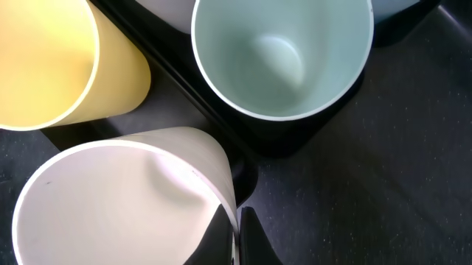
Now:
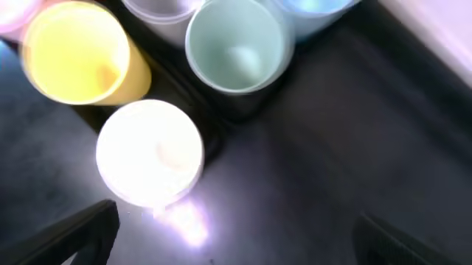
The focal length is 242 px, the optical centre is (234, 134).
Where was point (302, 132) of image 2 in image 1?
[365, 163]
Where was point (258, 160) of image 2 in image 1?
[299, 200]
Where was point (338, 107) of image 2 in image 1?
[422, 128]
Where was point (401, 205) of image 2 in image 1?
out of view
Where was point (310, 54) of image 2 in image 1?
[385, 47]
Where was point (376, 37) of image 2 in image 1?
out of view
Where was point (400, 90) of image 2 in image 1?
out of view
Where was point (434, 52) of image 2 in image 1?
out of view
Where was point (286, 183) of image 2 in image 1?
[337, 233]
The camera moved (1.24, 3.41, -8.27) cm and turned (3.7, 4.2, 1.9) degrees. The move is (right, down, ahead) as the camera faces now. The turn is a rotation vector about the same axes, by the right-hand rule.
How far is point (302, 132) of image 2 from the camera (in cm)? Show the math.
In image 1: (365, 163)
Lens distortion: small
Without the rotation = (365, 163) rotated by (-3.7, -4.2, -1.9) degrees = (345, 174)
Shift in x = 345 − 302 = 43 px
Pixels from centre = 345 − 234 = 111 px
Depth = (focal length × move right − pixels from centre × move ahead) / shift = (242 × 1.24 − 111 × (-8.27)) / 43 = (300.08 − (-917.97)) / 43 = 1218.05 / 43 = 28.3 cm
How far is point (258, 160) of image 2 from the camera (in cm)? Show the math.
In image 1: (299, 200)
Lens distortion: small
Without the rotation = (299, 200) rotated by (-3.7, -4.2, -1.9) degrees = (284, 214)
Shift in y = 214 − 160 = 54 px
Pixels from centre = 214 − 134 = 80 px
Depth = (focal length × move down − pixels from centre × move ahead) / shift = (242 × 3.41 − 80 × (-8.27)) / 54 = (825.22 − (-661.6)) / 54 = 1486.82 / 54 = 27.5 cm
